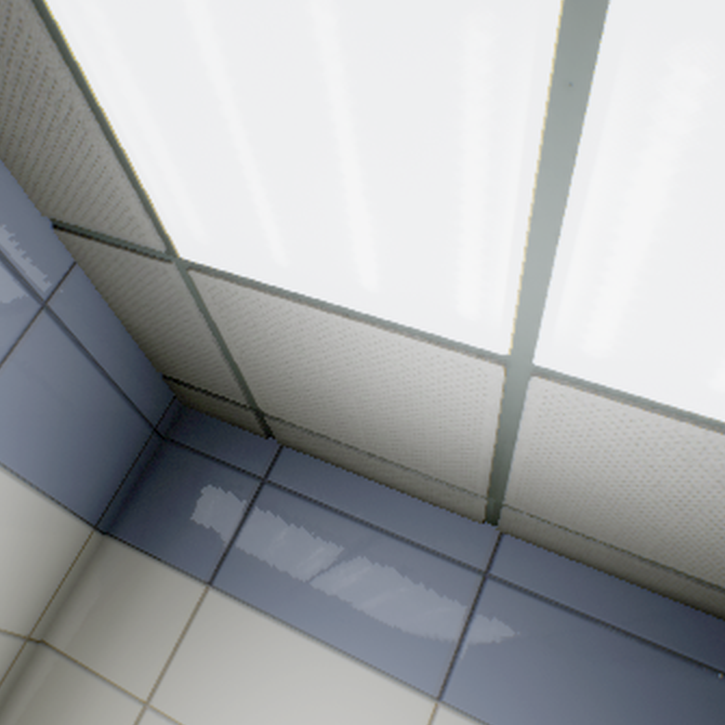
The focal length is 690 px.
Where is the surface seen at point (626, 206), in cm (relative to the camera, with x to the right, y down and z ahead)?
(41, -24, 116)

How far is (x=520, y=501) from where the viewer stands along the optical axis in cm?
242

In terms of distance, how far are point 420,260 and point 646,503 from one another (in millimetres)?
1055

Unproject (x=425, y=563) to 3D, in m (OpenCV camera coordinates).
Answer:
(0.24, 0.80, 2.76)

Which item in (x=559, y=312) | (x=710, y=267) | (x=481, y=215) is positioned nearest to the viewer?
(x=710, y=267)

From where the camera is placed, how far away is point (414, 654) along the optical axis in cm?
259

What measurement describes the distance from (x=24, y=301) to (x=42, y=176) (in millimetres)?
452

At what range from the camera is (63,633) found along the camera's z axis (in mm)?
2741

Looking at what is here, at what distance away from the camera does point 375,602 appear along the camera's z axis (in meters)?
2.70

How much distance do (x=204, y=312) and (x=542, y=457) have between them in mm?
1138

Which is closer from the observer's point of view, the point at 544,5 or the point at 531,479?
the point at 544,5

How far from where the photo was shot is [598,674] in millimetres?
2512

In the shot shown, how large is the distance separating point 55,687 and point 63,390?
4.05ft

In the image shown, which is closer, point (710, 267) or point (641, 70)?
point (641, 70)

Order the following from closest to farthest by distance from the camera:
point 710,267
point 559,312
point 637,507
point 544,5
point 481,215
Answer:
point 544,5
point 710,267
point 481,215
point 559,312
point 637,507

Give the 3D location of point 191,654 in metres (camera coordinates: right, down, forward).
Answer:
(-0.69, 1.16, 2.66)

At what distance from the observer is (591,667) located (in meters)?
2.52

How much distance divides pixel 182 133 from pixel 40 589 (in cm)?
204

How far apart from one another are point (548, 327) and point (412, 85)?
2.04 ft

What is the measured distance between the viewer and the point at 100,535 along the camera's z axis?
9.56 ft

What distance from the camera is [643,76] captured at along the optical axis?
96 centimetres

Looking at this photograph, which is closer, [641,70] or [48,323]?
[641,70]

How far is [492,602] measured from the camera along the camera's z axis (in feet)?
8.73
